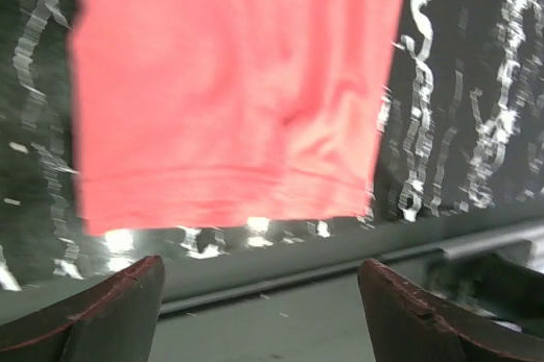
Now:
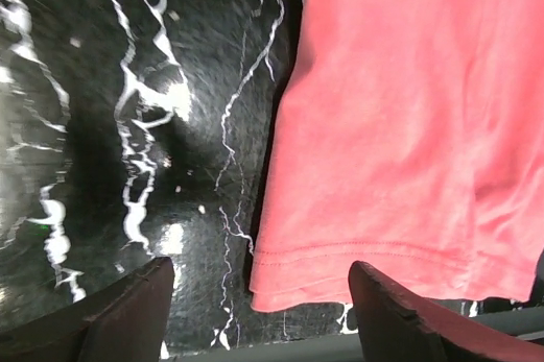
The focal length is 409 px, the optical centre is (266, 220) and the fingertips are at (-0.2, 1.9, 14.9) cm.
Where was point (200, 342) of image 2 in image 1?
[43, 274]
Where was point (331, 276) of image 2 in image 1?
[160, 201]
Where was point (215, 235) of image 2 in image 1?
[33, 169]
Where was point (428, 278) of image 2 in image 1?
[251, 194]
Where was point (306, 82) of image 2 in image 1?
[93, 24]
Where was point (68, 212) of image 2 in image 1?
out of view
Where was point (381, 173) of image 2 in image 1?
[187, 104]
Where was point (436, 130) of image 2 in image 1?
[230, 61]
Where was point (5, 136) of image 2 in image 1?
out of view
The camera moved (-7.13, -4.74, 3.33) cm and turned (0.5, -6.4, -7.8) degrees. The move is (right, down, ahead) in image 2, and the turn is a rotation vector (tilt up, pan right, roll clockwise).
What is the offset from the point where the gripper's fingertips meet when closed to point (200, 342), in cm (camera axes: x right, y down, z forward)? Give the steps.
Same point in image 1: (43, 274)
Lens distortion: small
With the camera's turn undone = (43, 274) rotated by (-0.5, 6.4, 7.8) degrees = (94, 249)
Parallax in x = 94 - 200 = -106 px
Pixels from centre = 94 - 266 = -172 px
Depth = (focal length * move right - pixels from centre * move ahead) / parallax = (409 * (-7.13) - (-172) * 3.33) / (-106) = (-2916.17 - (-572.76)) / (-106) = -2343.41 / (-106) = 22.1 cm
Right of the camera = (x - centre x) * depth / focal length = (200 - 266) * 22.1 / 409 = -3.6 cm
Down from the camera = (y - centre y) * depth / focal length = (342 - 220) * 22.1 / 409 = 6.6 cm
Offset = (right, down, depth) - fingertips = (-3.6, 6.6, 22.1) - (-0.2, 1.9, 14.9) = (-3.4, 4.7, 7.2) cm
Between the fingers? no
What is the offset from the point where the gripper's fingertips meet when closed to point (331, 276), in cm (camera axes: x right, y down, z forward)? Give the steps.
Same point in image 1: (160, 201)
Lens distortion: small
With the camera's turn undone = (160, 201) rotated by (-0.5, 6.4, 7.8) degrees = (211, 194)
Parallax in x = 211 - 331 = -120 px
Pixels from centre = 211 - 266 = -55 px
Depth = (focal length * move right - pixels from centre * move ahead) / parallax = (409 * (-7.13) - (-55) * 3.33) / (-120) = (-2916.17 - (-183.15)) / (-120) = -2733.02 / (-120) = 22.8 cm
Right of the camera = (x - centre x) * depth / focal length = (331 - 266) * 22.8 / 409 = 3.6 cm
Down from the camera = (y - centre y) * depth / focal length = (276 - 220) * 22.8 / 409 = 3.1 cm
Offset = (right, down, depth) - fingertips = (3.6, 3.1, 22.8) - (-0.2, 1.9, 14.9) = (3.8, 1.2, 7.9) cm
Between the fingers? no
